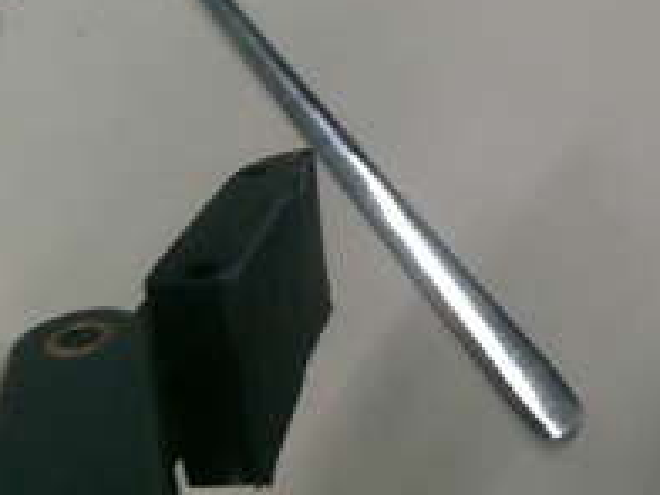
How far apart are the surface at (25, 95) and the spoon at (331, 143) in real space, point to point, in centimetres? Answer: about 6.8 cm
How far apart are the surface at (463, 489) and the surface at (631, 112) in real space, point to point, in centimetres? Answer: about 8.1 cm
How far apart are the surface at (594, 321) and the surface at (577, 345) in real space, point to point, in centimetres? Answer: about 0.6 cm
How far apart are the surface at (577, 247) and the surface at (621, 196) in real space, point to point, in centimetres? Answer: about 1.4 cm
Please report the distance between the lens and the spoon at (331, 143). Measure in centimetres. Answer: about 15.1 cm
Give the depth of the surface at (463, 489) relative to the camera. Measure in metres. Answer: about 0.126 m
